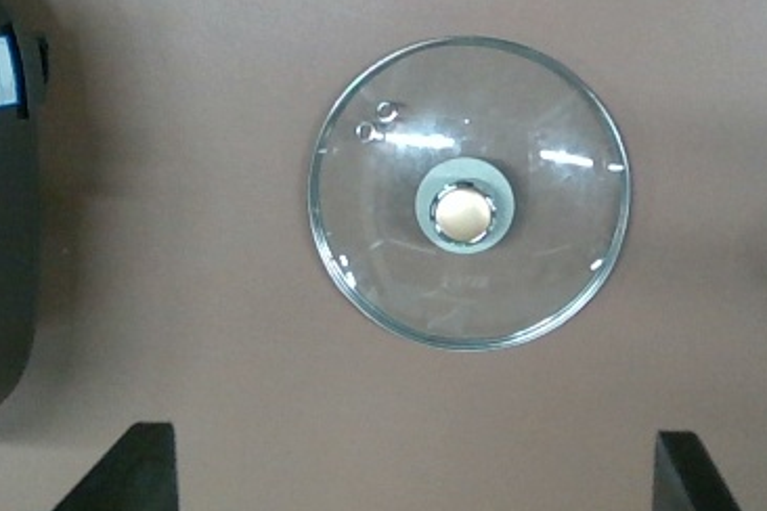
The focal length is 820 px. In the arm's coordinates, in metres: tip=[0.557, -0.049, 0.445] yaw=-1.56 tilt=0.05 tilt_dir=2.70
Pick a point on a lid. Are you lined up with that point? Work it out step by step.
Lid: pixel (468, 189)
Where the gripper would land: (466, 178)
Error right in the picture ≈ 0.002 m
Error up in the picture ≈ -0.006 m
Picture right, in the arm's axes = (cos(yaw), sin(yaw)) = (cos(-1.56), sin(-1.56)) = (0.011, -1.000)
Picture up, in the arm's axes = (-sin(yaw), cos(yaw)) = (1.000, 0.011)
Move = error right · picture right + error up · picture up = 0.002 · (0.011, -1.000) + (-0.006) · (1.000, 0.011) = (-0.006, -0.002) m
New position = tip + move = (0.557, -0.049) + (-0.006, -0.002) = (0.551, -0.051) m
Distance to move = √((-0.006)² + (-0.002)²) = 0.006 m
Lined up (within 0.02 m)? 0.006 < 0.02, so yes
